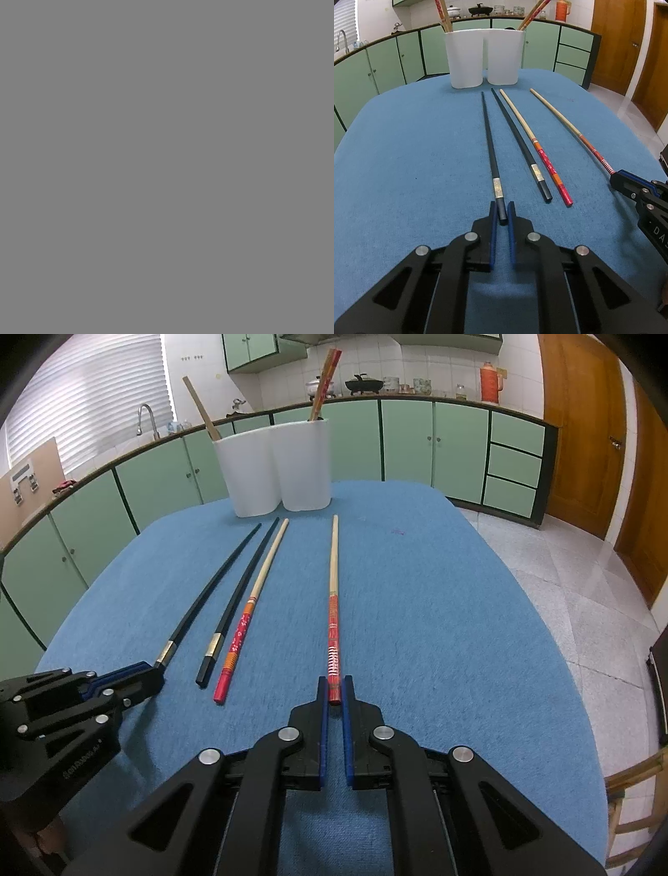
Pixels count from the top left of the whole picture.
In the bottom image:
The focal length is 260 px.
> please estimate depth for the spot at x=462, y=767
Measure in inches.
Approximately 2.3 in.
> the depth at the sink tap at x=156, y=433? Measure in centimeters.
Approximately 114.0 cm.
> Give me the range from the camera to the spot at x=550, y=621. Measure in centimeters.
Approximately 76.5 cm.
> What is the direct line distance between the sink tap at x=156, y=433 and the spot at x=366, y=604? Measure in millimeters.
Approximately 2116 mm.
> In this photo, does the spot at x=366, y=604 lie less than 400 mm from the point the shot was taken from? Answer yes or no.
Yes.
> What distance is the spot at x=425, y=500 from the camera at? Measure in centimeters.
Approximately 33.1 cm.
